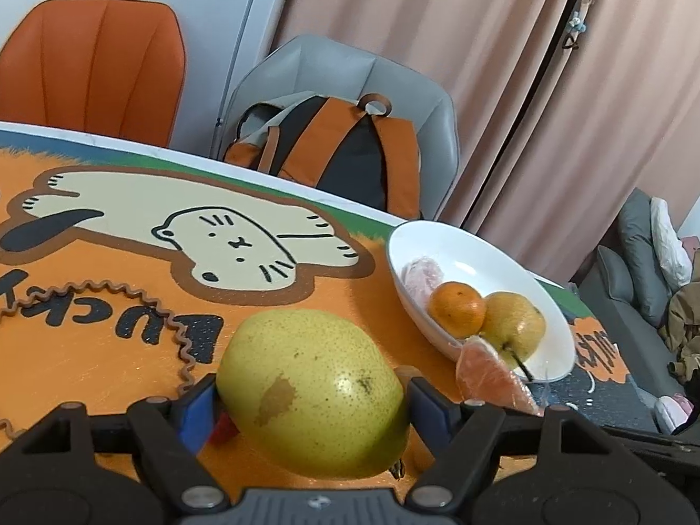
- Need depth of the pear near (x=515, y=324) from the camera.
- About 25.0 cm.
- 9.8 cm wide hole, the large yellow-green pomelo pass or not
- Yes.
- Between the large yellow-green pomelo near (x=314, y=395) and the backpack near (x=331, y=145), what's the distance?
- I'd say 59.5 cm.
